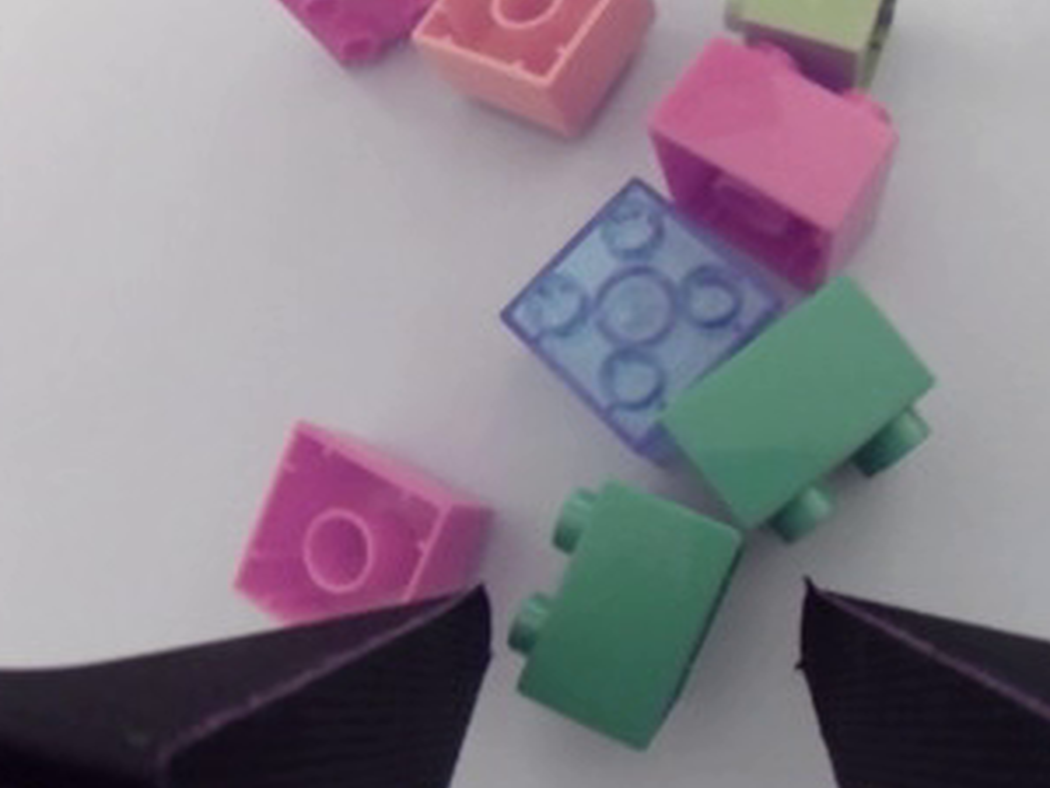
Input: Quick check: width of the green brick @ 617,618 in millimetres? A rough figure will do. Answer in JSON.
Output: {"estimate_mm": 20}
